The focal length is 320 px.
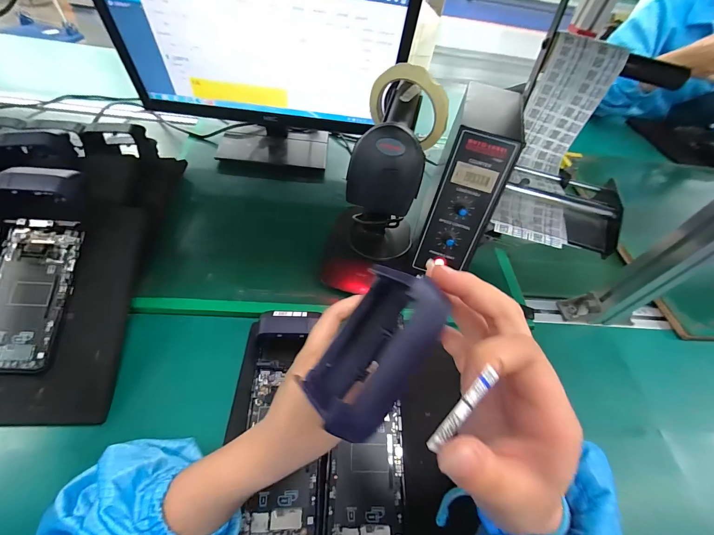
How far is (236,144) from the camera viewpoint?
62.4cm

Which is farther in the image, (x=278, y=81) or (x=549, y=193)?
(x=278, y=81)

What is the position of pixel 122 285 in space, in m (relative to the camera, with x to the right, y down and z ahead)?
(-0.272, 0.021, 0.366)

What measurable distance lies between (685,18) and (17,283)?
1527mm

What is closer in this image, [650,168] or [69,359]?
[69,359]

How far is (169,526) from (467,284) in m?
0.256

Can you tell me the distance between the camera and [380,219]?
46.3cm

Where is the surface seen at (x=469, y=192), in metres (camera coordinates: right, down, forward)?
(0.131, -0.088, 0.368)

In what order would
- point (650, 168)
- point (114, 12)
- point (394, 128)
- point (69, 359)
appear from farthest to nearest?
1. point (650, 168)
2. point (114, 12)
3. point (69, 359)
4. point (394, 128)

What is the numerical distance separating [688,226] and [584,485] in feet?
1.131

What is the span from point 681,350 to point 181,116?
121.5 centimetres

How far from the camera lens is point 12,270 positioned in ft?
1.154

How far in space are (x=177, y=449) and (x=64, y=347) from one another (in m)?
0.179

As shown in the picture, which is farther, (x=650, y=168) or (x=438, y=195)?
(x=650, y=168)

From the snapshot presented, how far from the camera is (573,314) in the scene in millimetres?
500

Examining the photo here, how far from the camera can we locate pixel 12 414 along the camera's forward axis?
0.325 m

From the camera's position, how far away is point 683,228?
0.368 m

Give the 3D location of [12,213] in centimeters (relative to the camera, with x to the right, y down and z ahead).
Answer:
(-38.4, -6.0, 35.1)

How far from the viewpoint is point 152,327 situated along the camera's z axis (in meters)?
0.401

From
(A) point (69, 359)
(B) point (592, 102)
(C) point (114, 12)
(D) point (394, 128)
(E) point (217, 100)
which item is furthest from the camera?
(E) point (217, 100)

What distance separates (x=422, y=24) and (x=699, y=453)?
1.431 meters

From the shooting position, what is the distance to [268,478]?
8.83 inches

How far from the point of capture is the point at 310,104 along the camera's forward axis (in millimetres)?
545
